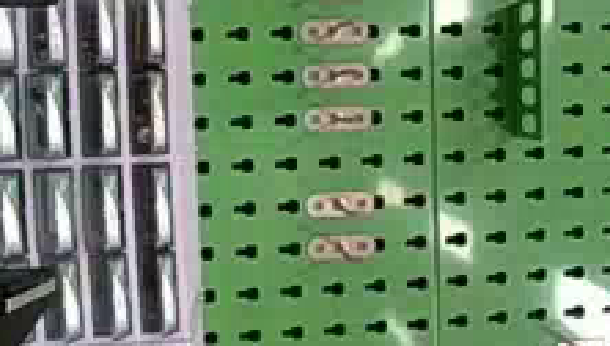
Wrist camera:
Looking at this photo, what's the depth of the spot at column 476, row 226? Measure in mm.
780

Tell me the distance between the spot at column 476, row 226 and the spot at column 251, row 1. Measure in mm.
410

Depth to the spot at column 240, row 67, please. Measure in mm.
734

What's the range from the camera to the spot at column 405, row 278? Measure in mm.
780

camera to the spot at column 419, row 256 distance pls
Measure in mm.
778

